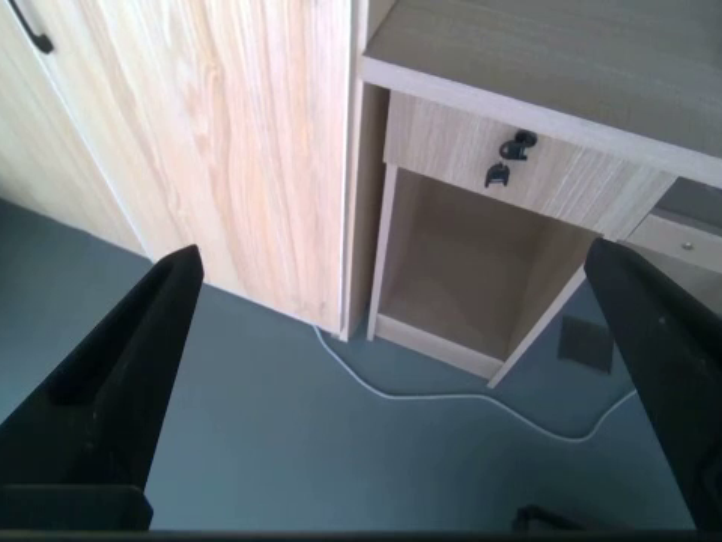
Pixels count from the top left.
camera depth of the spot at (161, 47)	0.55 meters
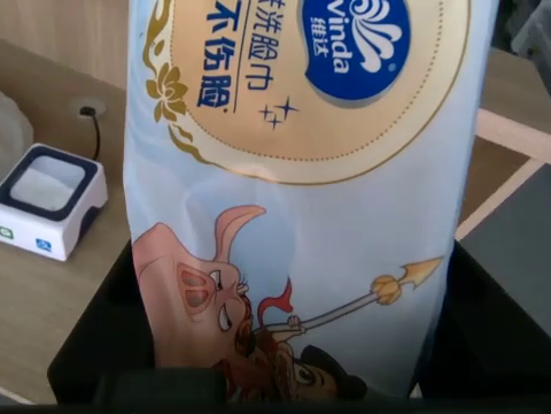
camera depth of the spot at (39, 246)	0.40 meters
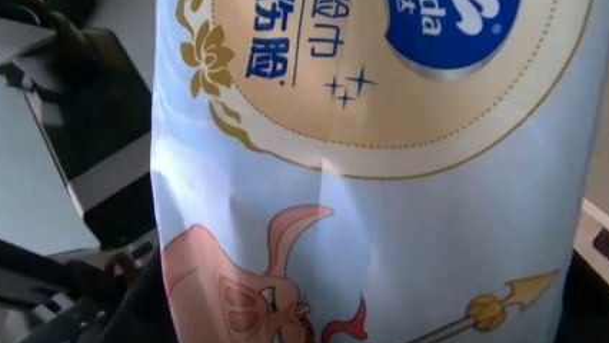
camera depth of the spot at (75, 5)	1.76 meters
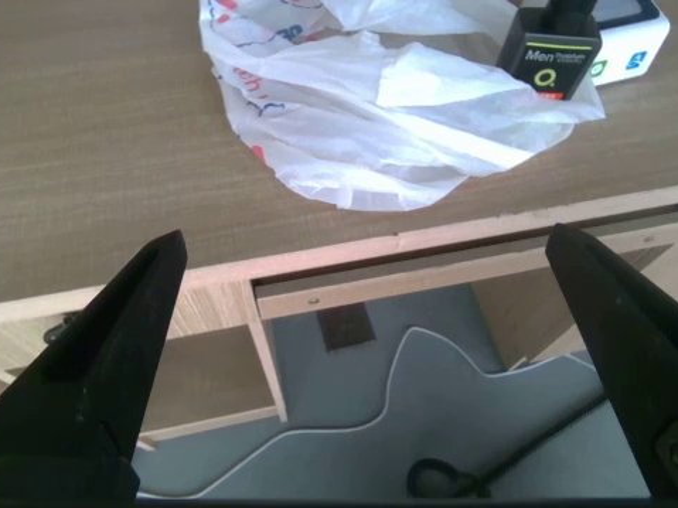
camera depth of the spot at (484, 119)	0.36 meters
